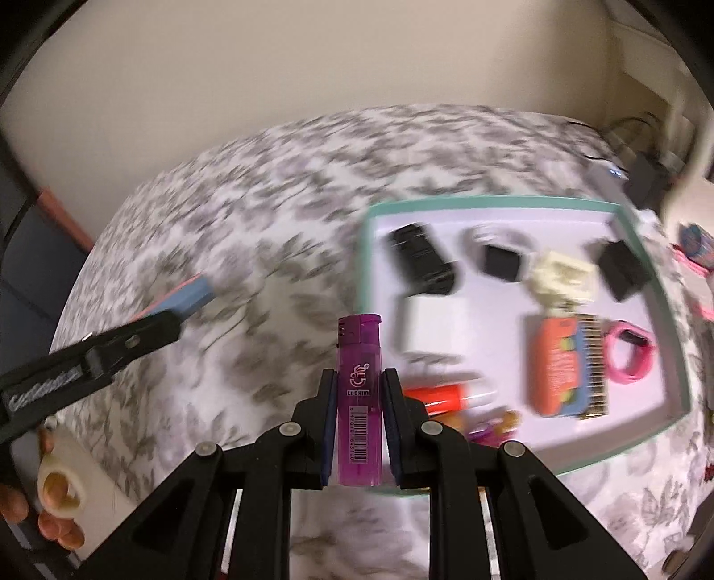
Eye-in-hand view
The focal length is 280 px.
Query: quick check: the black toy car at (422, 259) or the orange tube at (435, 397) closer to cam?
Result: Going with the orange tube.
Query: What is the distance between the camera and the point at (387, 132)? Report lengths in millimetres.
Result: Looks like 351 mm.
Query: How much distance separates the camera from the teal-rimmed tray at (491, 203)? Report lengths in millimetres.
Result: It's 219 mm away.
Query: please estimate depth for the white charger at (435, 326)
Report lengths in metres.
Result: About 0.172 m from the camera.
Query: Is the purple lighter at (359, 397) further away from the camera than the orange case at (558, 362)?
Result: No.
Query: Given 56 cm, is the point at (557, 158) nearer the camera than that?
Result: Yes.
